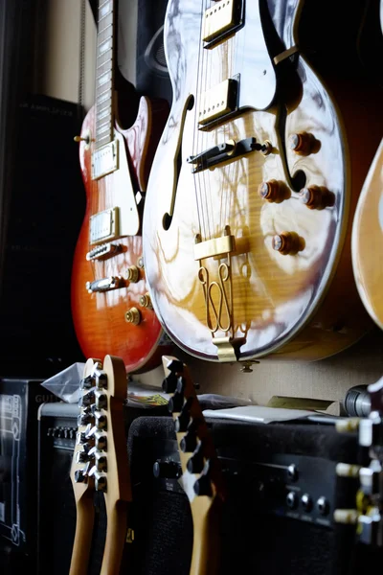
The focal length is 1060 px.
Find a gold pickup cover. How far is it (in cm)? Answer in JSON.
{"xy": [215, 102], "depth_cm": 119.9}
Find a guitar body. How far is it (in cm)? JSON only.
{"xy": [116, 303], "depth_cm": 148.1}
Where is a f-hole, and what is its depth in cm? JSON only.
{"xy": [177, 164], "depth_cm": 128.3}
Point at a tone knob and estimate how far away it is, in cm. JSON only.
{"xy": [317, 197], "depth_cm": 106.6}
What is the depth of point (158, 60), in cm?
159.1
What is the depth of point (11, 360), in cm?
168.9
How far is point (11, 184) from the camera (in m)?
1.74
